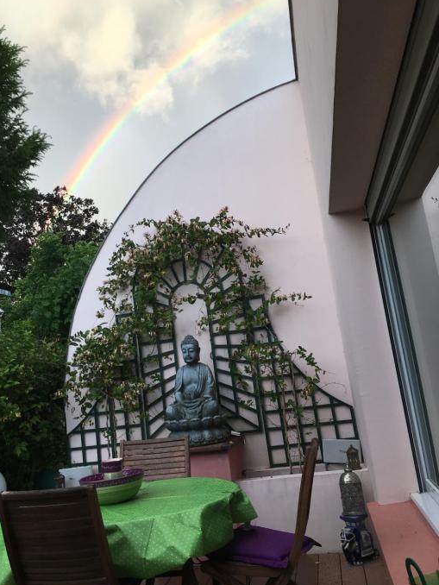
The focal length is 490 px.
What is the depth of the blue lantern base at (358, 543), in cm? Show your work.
Edges: (349, 515), (362, 563)
Real size ≈ 32.3 cm
Apparent size = √((362 − 349)² + (563 − 515)²) = 50 px
Distance = focal length × real size / apparent size = 490 × 32.3 / 50 = 316.5 cm
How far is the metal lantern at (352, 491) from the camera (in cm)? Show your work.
Edges: (346, 464), (352, 518)
Real size ≈ 36.8 cm
Apparent size = √((352 − 346)² + (518 − 464)²) = 54 px
Distance = focal length × real size / apparent size = 490 × 36.8 / 54 = 333.9 cm
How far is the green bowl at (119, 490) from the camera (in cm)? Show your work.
Edges: (97, 497), (141, 488)
Real size ≈ 19.2 cm
Apparent size = √((141 − 97)² + (497 − 488)²) = 45 px
Distance = focal length × real size / apparent size = 490 × 19.2 / 45 = 209.1 cm
